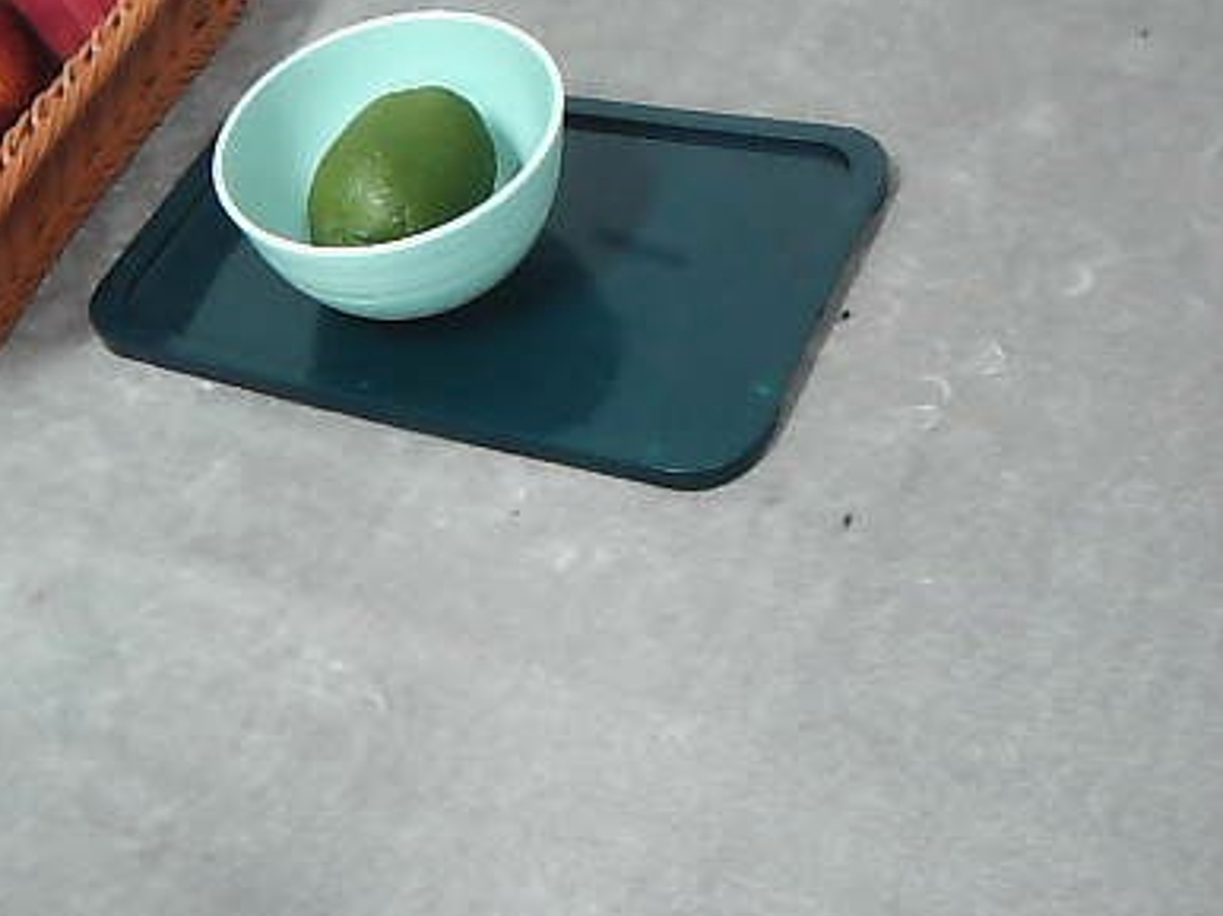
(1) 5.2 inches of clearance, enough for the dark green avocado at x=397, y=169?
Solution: Yes
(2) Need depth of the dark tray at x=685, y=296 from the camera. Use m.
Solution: 0.49 meters
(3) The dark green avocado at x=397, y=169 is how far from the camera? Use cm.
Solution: 46 centimeters
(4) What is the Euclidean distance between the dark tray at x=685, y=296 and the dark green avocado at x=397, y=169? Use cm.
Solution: 10 centimeters
